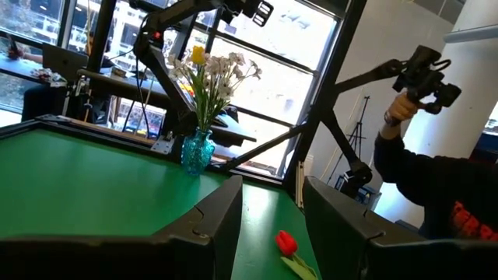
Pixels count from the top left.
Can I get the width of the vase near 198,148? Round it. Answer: 9 cm
